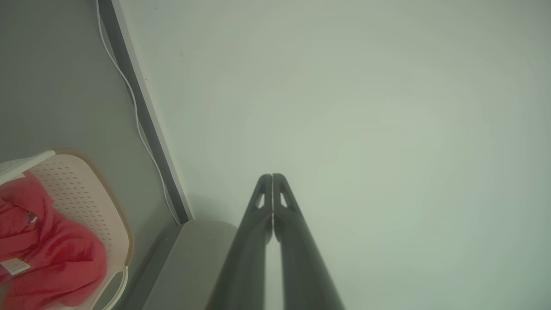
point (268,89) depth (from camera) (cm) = 66.5
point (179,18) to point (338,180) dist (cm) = 74.5
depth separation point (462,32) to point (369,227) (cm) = 36.8
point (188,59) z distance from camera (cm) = 63.0
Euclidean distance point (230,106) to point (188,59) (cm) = 18.4
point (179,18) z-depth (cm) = 57.6
